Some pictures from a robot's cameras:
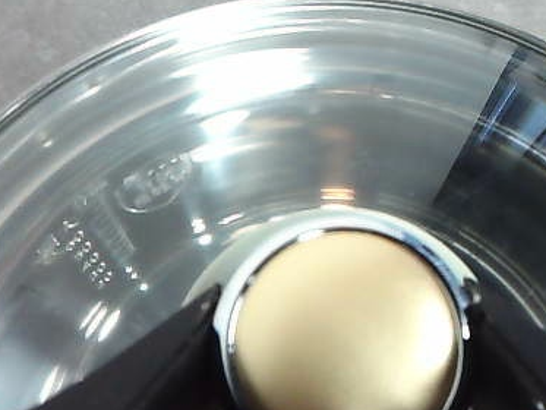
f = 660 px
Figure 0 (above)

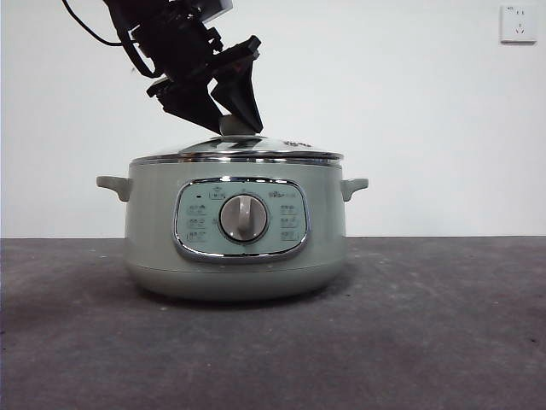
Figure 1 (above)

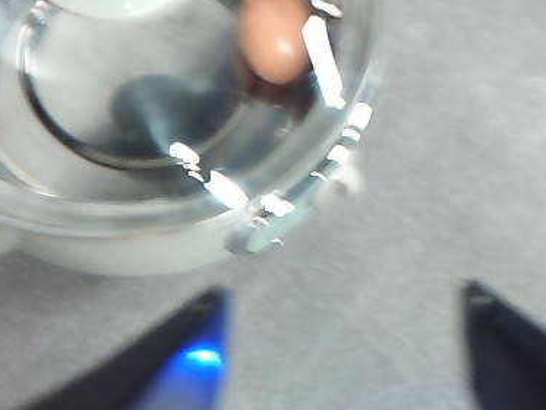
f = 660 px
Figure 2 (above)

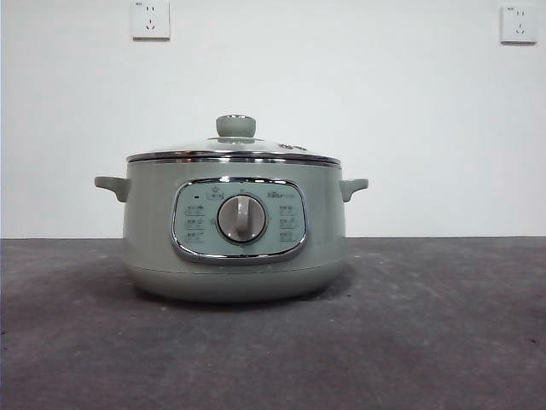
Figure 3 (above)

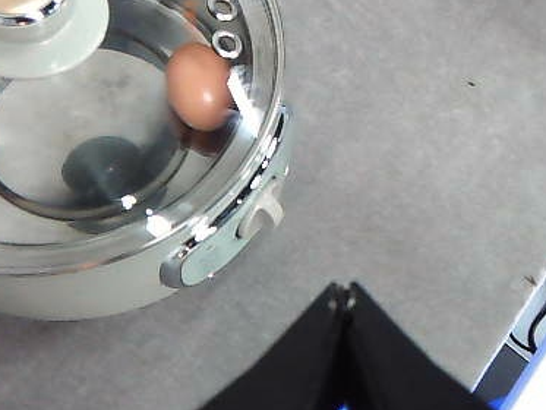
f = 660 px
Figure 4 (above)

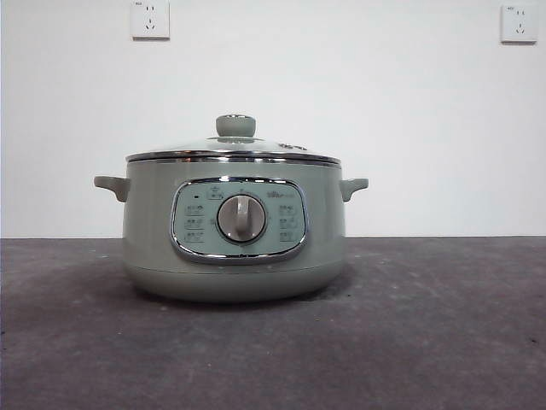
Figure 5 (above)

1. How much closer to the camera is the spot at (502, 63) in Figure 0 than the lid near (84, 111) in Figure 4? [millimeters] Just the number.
273
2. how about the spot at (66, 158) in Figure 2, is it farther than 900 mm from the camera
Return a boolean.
false
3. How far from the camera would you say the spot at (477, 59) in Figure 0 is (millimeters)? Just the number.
196
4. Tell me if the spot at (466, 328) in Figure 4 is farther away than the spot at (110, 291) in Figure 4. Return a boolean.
true
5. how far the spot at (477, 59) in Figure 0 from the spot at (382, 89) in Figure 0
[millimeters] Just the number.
30
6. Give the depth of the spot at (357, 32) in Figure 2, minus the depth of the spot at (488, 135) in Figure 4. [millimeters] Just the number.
-189
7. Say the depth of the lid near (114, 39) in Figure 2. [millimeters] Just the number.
422
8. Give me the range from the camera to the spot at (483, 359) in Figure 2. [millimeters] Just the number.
113
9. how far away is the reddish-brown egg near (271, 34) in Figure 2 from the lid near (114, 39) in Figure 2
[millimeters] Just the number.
112
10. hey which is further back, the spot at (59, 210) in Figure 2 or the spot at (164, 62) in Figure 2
spot at (164, 62) in Figure 2
